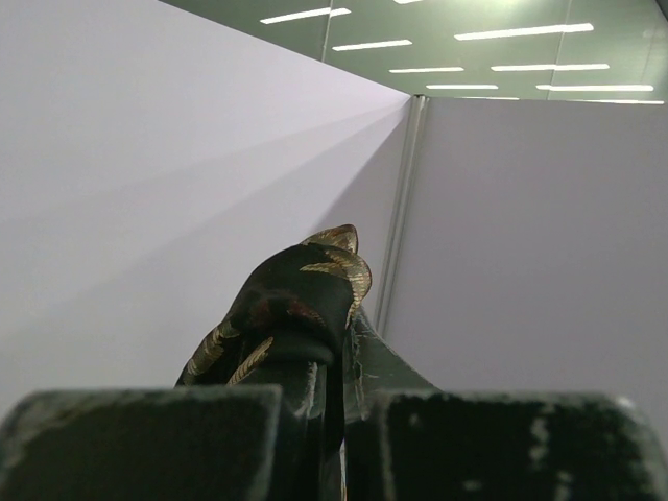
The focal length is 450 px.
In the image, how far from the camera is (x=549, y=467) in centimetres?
3.0

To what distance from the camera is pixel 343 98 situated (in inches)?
33.38

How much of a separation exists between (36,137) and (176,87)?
0.619 feet

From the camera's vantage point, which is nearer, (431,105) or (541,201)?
(541,201)

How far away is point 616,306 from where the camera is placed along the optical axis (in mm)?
787

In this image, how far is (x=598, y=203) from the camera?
80.2 cm

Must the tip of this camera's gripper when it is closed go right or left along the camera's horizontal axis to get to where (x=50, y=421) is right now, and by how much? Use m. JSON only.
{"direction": "left", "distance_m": 0.022}

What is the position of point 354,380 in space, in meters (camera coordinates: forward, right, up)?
(0.080, 0.004, -0.023)

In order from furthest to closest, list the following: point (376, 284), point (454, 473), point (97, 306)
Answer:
point (376, 284) > point (97, 306) > point (454, 473)

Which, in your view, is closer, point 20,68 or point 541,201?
point 20,68

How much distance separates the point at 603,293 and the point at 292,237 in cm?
58.3

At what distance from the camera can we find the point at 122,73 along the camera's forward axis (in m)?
0.58

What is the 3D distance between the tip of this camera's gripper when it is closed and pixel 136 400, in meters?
0.12

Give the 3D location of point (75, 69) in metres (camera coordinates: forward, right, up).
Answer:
(0.541, -0.309, 0.217)

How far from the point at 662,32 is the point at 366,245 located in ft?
9.55

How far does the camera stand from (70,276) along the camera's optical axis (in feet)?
2.03

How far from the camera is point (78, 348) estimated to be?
656mm

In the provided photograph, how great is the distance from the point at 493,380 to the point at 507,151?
48.8 cm

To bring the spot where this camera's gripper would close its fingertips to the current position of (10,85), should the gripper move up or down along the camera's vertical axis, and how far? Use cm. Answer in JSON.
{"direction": "up", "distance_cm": 20.2}

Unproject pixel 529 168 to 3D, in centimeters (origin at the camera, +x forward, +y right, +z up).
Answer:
(88.9, 39.3, 16.5)

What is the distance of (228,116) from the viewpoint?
2.289 ft

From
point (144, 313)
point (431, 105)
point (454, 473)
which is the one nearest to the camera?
point (454, 473)

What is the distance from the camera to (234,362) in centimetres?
10.7

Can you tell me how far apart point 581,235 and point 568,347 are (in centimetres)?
21.5

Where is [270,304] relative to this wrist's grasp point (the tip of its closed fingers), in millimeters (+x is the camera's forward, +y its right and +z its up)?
(-46, -16, 6)

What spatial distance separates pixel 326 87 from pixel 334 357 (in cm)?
78.5
